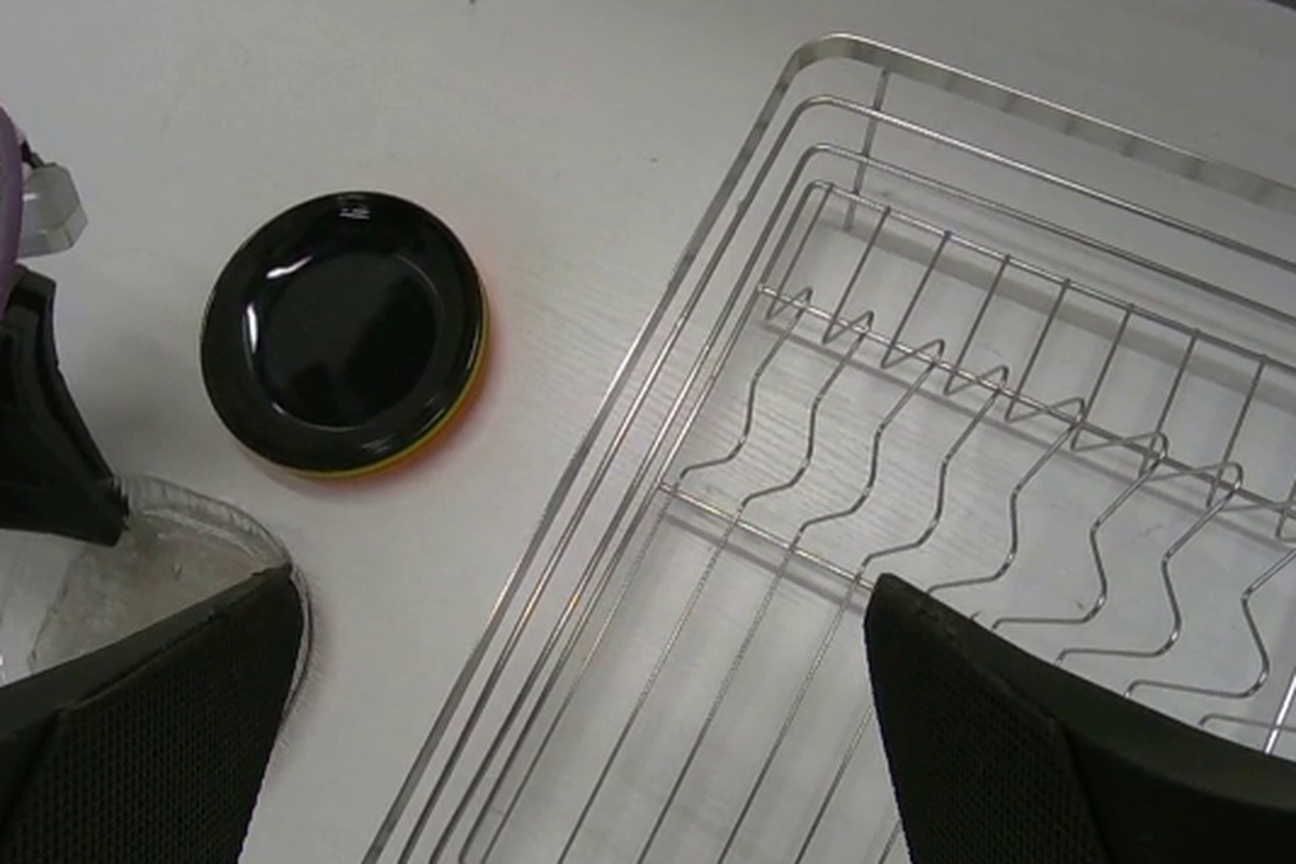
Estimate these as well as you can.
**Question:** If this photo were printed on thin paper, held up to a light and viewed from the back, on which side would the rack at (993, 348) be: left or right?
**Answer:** left

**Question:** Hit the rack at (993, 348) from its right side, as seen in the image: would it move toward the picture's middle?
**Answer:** yes

